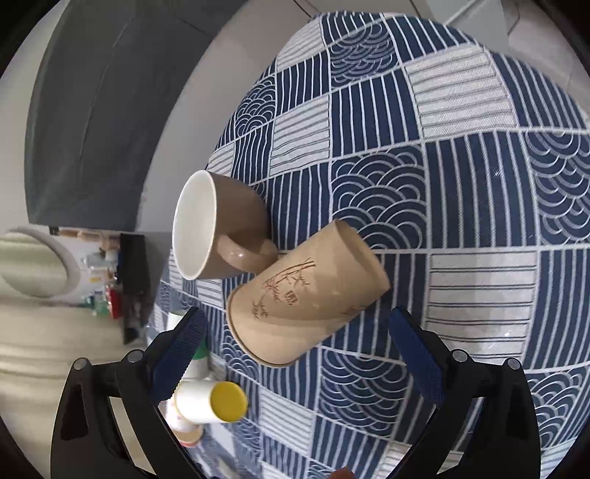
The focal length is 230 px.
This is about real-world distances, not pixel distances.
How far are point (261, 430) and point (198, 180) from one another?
0.30 metres

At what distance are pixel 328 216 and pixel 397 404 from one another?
0.15 meters

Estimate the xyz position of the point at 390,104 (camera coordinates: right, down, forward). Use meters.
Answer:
(0.074, -0.109, 0.139)

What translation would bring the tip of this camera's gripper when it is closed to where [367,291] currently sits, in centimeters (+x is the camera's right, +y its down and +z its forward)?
(3.6, -1.3, -2.1)

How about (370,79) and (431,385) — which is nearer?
(431,385)

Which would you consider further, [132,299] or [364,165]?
[132,299]

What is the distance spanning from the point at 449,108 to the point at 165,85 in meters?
0.80

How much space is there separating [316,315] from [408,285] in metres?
0.06

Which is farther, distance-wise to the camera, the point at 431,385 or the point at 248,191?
the point at 248,191

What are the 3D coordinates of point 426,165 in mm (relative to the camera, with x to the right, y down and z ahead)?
(86, -52, 123)

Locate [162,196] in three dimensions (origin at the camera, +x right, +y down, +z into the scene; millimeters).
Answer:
(-581, -217, 863)

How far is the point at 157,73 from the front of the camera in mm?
470

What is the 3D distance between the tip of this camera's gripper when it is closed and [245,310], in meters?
0.03

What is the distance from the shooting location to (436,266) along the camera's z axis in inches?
4.62

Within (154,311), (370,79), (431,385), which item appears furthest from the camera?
(154,311)

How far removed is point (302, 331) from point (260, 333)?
0.03 metres

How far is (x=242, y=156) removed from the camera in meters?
0.26

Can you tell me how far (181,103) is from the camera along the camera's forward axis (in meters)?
0.60

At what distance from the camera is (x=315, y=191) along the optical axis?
18.4 centimetres

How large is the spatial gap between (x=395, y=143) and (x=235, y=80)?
30.25 inches

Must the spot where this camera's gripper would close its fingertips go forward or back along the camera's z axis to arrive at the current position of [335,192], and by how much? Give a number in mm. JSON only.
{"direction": "forward", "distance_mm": 42}

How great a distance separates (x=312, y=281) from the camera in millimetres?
113

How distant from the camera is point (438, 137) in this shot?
11.6 centimetres

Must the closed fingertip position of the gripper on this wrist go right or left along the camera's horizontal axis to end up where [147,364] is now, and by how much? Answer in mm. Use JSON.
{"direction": "left", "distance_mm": 54}

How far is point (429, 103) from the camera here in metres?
0.12

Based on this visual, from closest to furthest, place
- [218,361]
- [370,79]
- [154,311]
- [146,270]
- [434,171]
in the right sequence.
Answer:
[434,171], [370,79], [218,361], [154,311], [146,270]

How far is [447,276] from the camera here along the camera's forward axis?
11.2cm
